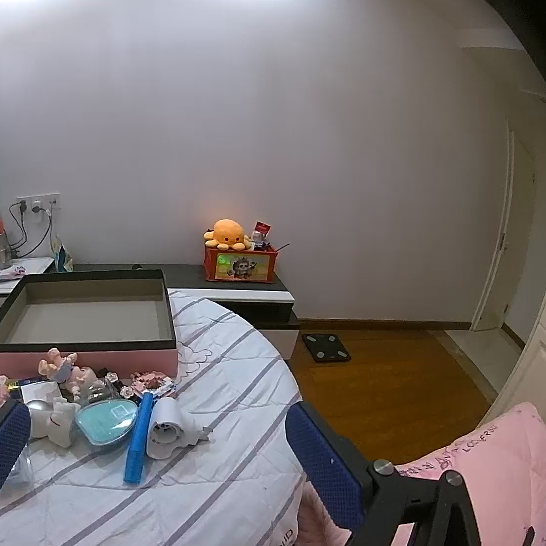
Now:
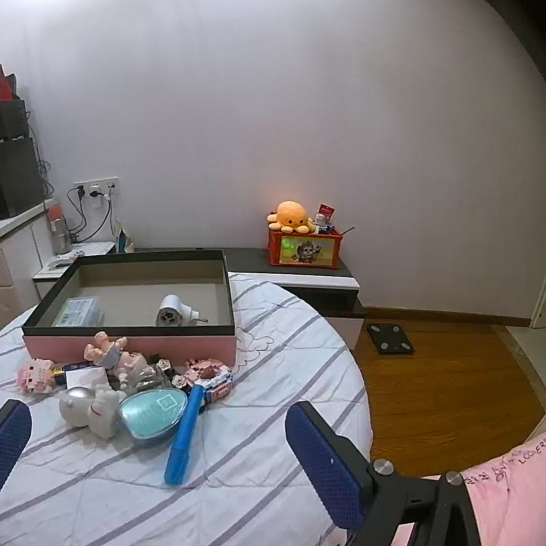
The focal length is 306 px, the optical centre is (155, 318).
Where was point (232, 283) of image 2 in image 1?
[172, 300]
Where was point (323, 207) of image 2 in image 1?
[259, 225]
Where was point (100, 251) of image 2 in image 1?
[40, 267]
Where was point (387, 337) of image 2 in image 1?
[323, 346]
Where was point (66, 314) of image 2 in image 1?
[16, 331]
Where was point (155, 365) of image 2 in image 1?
[104, 378]
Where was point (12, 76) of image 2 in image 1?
out of view
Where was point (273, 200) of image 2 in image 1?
[209, 218]
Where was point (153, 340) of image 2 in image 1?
[101, 355]
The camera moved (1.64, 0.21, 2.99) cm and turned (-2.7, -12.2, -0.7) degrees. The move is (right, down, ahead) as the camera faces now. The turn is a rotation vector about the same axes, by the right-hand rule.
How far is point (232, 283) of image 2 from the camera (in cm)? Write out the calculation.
In image 1: (172, 300)
Lens distortion: small
Corrected for the turn = (172, 300) rotated by (2.7, 12.2, 0.7) degrees = (240, 285)
Parallax in x = 240 - 232 = 8 px, too small to triangulate
Depth by eye ≈ 53.4 cm
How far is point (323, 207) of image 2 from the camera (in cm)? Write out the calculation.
In image 1: (259, 225)
Lens distortion: too large to triangulate
Depth by eye ≈ 123.5 cm
